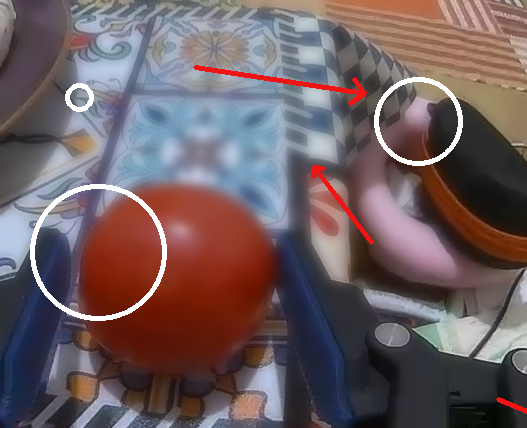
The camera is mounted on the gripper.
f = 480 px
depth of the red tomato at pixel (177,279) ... 9.9 cm.
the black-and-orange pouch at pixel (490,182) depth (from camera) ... 28.9 cm.
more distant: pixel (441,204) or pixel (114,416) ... Pixel (441,204).
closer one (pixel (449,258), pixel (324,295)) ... Pixel (324,295).
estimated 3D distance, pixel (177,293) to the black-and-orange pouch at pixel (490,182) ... 25.4 cm.
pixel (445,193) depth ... 33.0 cm.
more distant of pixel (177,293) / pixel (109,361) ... Pixel (109,361).
